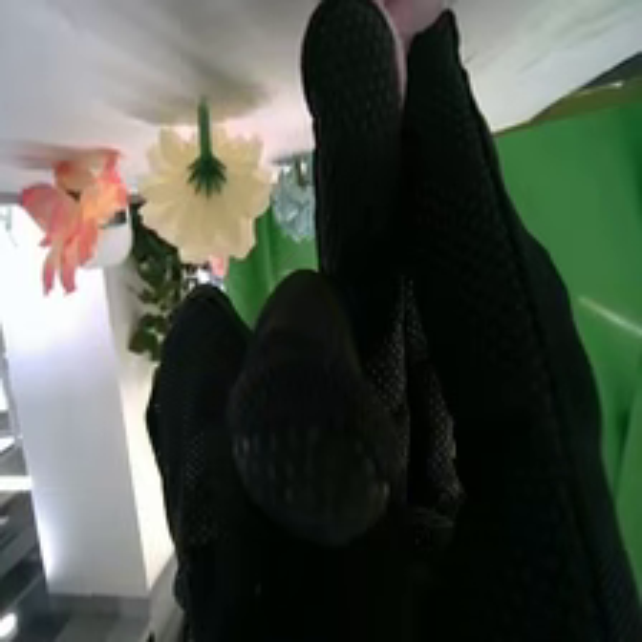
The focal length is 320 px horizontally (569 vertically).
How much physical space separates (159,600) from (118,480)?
2.178 ft

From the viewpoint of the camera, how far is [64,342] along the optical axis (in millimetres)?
2494

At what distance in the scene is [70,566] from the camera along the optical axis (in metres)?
2.727

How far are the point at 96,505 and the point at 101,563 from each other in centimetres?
29.3

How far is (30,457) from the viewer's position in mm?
2648

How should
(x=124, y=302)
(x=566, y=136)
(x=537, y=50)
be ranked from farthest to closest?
1. (x=124, y=302)
2. (x=566, y=136)
3. (x=537, y=50)

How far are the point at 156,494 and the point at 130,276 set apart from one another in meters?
1.085

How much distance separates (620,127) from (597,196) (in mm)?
129

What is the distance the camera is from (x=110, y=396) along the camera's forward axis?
8.273 feet

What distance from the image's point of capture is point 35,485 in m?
2.674

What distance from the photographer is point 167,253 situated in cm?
265.4

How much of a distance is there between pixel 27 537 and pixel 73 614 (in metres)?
0.699

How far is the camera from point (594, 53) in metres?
0.147

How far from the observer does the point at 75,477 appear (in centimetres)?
262.9

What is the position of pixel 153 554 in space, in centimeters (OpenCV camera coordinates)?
(-147.1, 114.3, 276.7)

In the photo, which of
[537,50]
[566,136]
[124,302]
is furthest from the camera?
[124,302]

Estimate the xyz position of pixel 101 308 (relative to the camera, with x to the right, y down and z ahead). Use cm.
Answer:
(-168.9, -4.5, 244.0)

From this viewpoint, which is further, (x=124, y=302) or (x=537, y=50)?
(x=124, y=302)

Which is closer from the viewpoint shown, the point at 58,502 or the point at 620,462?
the point at 620,462

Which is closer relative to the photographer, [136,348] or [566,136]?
[566,136]

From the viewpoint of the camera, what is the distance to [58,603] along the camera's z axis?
2.741 metres

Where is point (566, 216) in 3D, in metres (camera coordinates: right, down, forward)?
(0.824, -0.196, 1.093)

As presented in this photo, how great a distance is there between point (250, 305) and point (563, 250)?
1182mm
